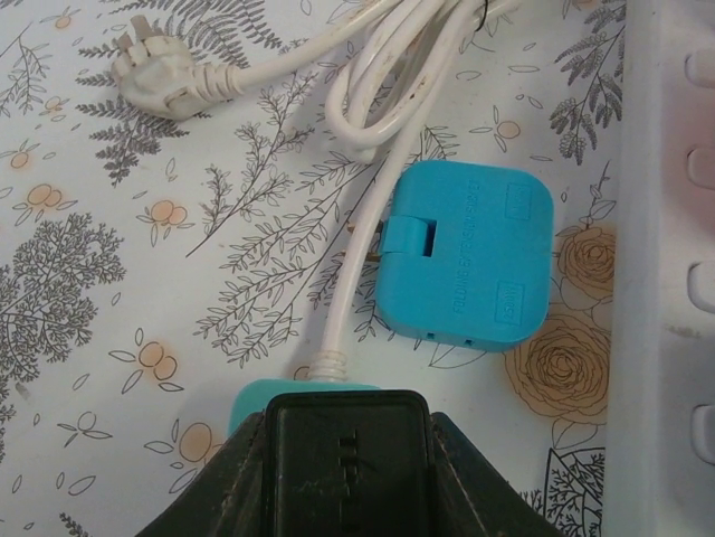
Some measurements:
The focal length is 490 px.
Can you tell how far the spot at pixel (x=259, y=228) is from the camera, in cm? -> Around 19.4 cm.
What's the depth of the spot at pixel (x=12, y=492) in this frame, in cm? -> Around 16.0 cm.
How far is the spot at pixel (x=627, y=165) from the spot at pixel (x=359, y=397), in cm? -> Around 15.5 cm.
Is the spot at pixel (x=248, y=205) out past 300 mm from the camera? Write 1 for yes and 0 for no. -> 0
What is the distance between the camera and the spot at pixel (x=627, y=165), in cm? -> Around 18.2 cm.
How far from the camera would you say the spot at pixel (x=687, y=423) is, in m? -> Around 0.129 m.
